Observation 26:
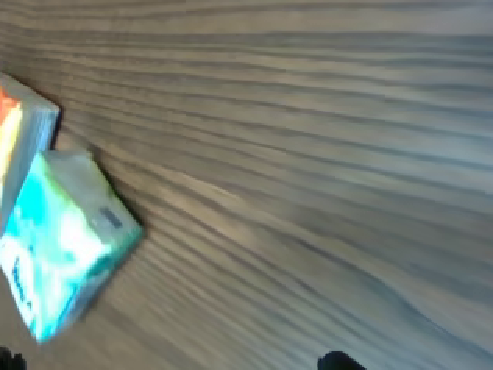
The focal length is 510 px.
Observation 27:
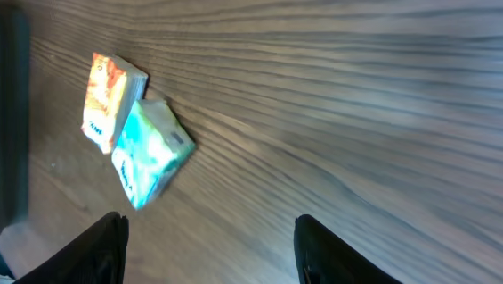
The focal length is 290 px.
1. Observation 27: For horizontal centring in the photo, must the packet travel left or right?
right
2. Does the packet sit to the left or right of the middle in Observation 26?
left
